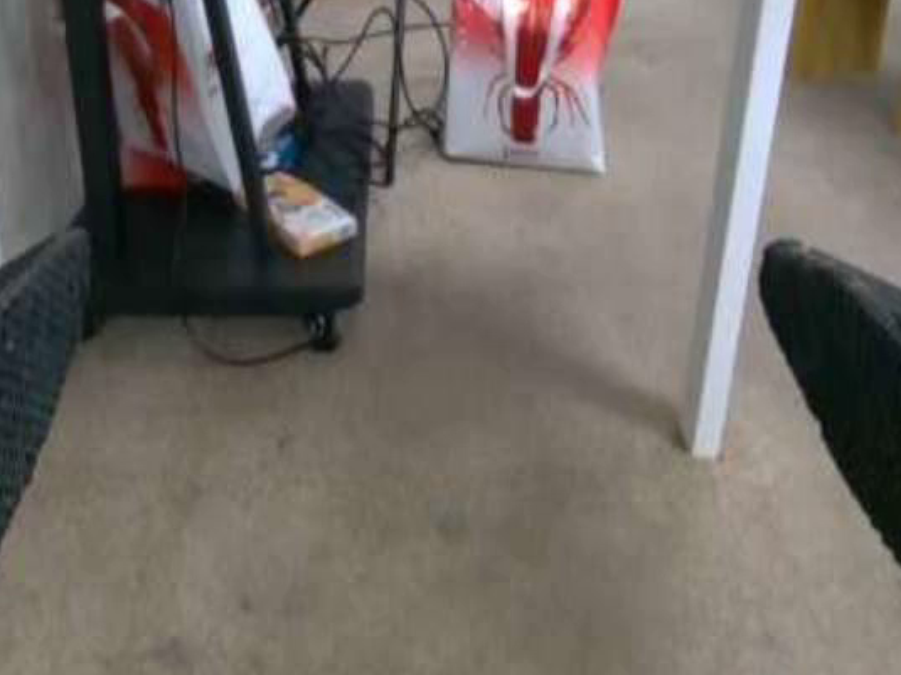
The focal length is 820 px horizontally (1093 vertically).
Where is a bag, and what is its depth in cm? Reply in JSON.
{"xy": [536, 5], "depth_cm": 140.4}
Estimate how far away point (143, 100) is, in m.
1.154
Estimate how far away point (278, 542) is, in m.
0.808
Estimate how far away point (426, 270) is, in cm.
122.0
